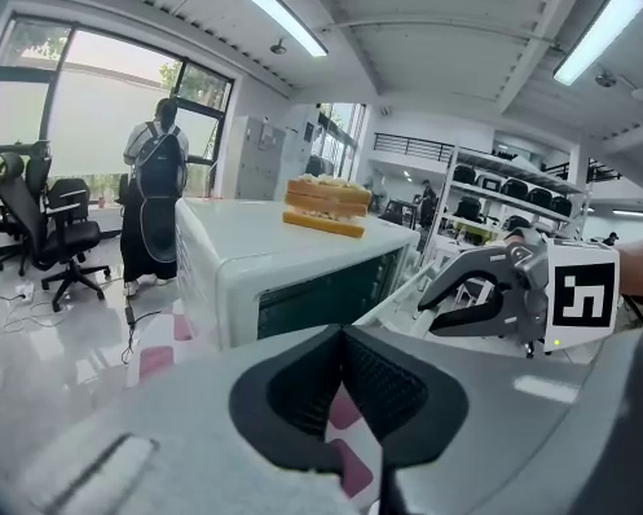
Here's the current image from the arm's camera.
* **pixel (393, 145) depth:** 12 feet
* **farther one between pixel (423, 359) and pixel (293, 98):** Pixel (293, 98)
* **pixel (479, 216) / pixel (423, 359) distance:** 9 feet
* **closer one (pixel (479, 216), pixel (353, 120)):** Pixel (479, 216)
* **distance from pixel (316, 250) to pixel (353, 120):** 16 feet
